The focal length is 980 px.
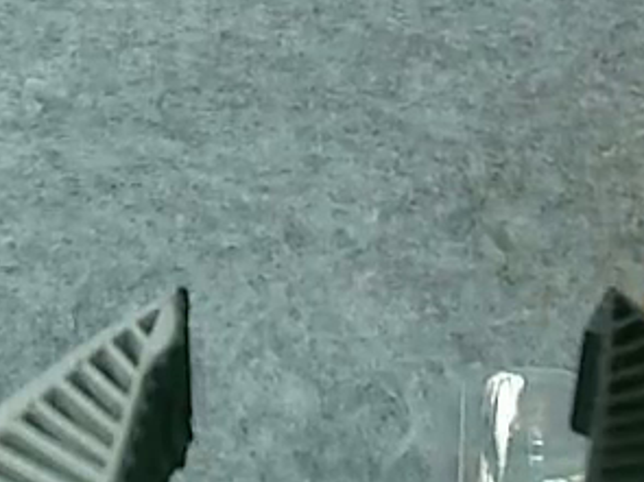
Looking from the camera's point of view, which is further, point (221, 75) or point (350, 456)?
point (221, 75)

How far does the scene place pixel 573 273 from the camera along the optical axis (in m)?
0.309

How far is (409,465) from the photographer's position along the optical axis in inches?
10.28

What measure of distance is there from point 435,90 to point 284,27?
2.47 inches

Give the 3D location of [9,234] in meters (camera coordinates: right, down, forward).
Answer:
(-0.094, -0.002, 0.295)

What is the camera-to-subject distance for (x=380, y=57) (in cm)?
36.5

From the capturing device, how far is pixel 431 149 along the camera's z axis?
0.338 metres

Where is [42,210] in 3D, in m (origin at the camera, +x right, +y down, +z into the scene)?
(-0.086, -0.009, 0.301)

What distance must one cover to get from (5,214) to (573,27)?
22.8 cm

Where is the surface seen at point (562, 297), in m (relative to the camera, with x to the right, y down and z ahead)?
(0.073, 0.017, 0.302)

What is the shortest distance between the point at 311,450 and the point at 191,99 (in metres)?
0.137

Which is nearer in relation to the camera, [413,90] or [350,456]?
[350,456]

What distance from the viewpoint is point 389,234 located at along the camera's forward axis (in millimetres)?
312

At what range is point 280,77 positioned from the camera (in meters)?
0.352

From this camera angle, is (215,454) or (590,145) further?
(590,145)

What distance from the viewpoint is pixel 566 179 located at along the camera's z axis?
0.335 metres

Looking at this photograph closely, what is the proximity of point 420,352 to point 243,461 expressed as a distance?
0.192ft

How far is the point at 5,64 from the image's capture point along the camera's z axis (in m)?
0.340

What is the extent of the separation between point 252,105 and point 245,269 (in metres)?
0.072

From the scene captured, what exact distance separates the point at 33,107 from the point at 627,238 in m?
0.200

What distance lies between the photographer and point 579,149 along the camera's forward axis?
13.55 inches
